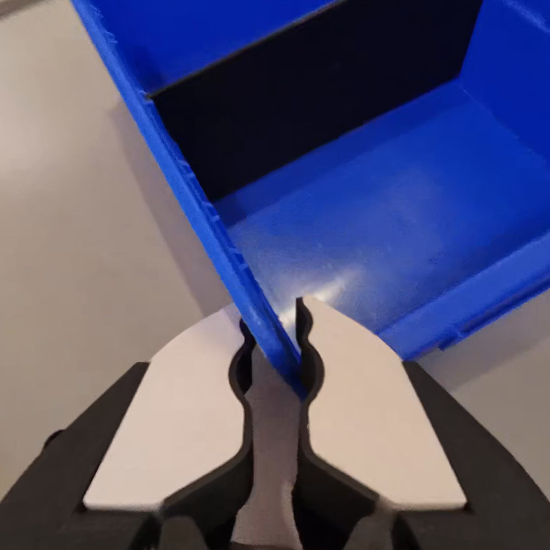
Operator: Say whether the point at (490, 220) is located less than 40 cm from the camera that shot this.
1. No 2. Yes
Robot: 2. Yes
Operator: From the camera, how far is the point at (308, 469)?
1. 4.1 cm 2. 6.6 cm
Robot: 2. 6.6 cm
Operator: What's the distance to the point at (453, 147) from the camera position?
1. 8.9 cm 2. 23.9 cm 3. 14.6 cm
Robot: 2. 23.9 cm
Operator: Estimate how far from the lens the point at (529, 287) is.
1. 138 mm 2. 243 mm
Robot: 1. 138 mm
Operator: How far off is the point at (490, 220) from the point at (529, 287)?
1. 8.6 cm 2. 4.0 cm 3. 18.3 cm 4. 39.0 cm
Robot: 1. 8.6 cm
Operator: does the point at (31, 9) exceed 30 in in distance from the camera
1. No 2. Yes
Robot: 1. No
